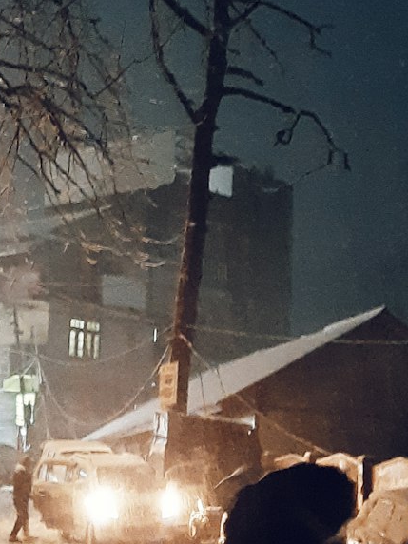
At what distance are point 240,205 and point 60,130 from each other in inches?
1932

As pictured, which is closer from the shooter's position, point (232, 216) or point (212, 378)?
point (212, 378)

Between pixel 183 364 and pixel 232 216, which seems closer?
pixel 183 364

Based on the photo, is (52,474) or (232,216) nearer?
(52,474)

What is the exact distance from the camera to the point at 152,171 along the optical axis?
165 ft

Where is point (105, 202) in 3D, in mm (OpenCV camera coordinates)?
(-1068, -755, 9149)

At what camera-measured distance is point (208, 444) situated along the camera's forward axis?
66.2 feet

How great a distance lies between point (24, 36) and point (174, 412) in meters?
13.7

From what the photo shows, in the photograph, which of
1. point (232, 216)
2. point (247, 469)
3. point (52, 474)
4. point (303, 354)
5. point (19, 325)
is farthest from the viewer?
point (232, 216)

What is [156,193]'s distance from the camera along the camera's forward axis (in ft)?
168

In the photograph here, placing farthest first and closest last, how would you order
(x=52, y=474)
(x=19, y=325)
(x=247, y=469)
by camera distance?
(x=19, y=325) > (x=52, y=474) > (x=247, y=469)

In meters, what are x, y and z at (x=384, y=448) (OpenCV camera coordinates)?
(6.34, 6.19, 30.70)

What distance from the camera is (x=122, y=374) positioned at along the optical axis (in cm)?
4810

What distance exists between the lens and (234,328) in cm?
5628

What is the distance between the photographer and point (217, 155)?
22.8 metres

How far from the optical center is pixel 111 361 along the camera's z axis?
47458 millimetres

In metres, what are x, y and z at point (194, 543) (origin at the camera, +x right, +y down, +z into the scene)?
(-0.21, 5.52, 17.71)

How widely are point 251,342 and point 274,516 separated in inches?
1995

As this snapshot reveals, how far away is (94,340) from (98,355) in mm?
870

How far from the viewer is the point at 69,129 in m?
8.07

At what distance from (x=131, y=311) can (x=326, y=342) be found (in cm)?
2135

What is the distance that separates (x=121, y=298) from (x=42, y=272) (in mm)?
6242

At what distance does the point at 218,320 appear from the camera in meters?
55.1
